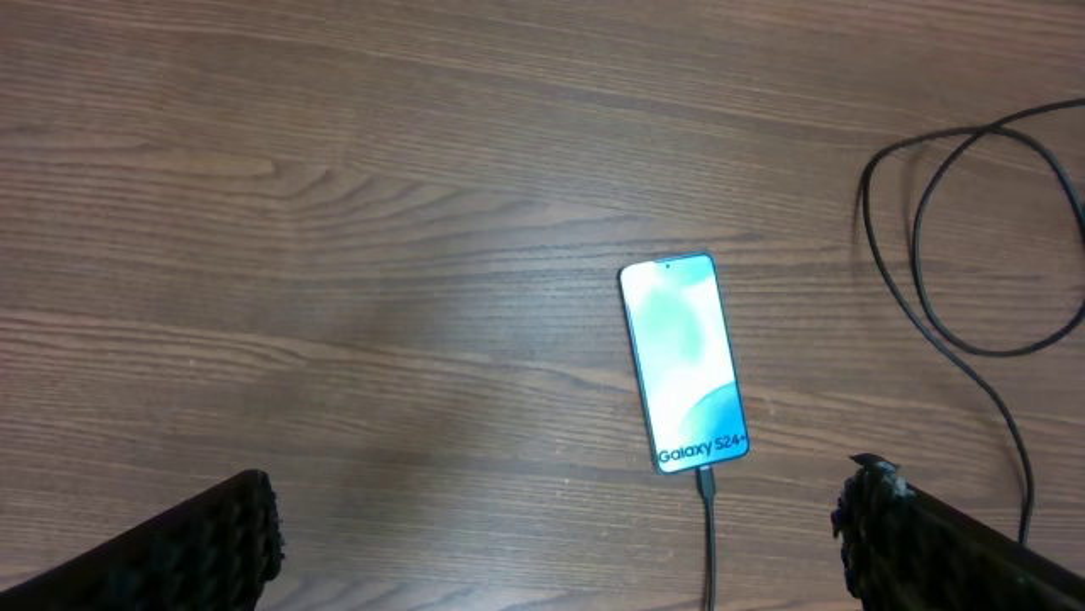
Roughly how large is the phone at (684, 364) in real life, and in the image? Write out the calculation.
Actual size: about 15.9 cm
Endpoints: (663, 258), (705, 466)
Apparent size = sqrt((705 - 663)^2 + (466 - 258)^2) = 212 px
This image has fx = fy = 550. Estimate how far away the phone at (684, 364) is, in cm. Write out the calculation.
Distance = focal length * actual size / apparent size = 550 * 15.9 / 212 = 41.2 cm
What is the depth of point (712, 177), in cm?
43.4
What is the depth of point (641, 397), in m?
0.415
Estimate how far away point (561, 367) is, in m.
0.408
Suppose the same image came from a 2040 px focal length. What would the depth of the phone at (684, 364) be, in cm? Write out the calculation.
Distance = focal length * actual size / apparent size = 2040 * 15.9 / 212 = 153.0 cm
